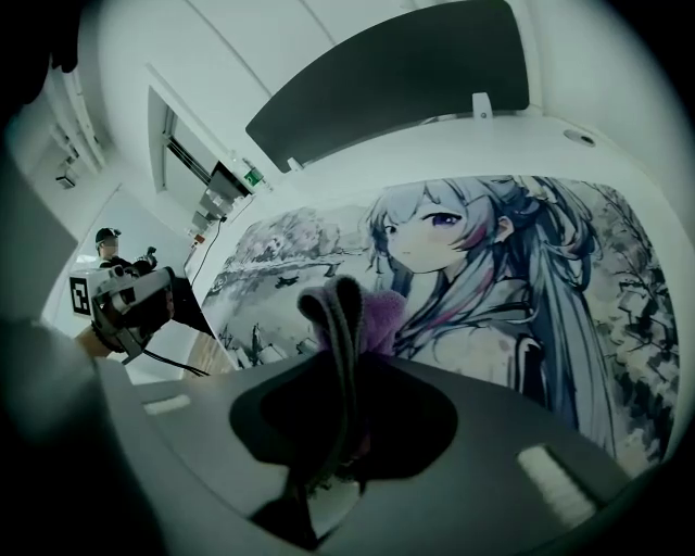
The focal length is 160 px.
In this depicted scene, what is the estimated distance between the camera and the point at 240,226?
1.856 feet

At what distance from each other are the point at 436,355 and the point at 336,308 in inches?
2.91

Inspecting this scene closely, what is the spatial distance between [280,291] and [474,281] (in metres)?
0.214

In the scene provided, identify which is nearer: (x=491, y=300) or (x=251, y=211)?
(x=491, y=300)

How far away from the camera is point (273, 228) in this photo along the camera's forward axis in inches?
13.75

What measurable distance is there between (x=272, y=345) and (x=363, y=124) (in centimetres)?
52.2

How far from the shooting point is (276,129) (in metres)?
0.414

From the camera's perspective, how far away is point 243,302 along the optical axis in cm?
25.0

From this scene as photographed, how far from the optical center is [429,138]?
250 millimetres

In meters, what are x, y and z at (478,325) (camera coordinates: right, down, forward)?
(0.087, 0.036, 0.090)

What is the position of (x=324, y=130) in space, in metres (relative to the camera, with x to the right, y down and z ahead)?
(-0.069, -0.412, 0.392)

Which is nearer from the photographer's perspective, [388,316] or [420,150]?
[388,316]

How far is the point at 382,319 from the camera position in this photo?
4.26 inches

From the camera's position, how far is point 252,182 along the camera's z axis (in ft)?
1.795

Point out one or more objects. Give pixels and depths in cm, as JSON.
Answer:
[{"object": "cloth", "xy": [375, 319], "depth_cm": 10.5}]

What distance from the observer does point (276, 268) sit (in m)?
0.248

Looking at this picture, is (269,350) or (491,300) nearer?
(491,300)

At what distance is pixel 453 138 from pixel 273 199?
536mm
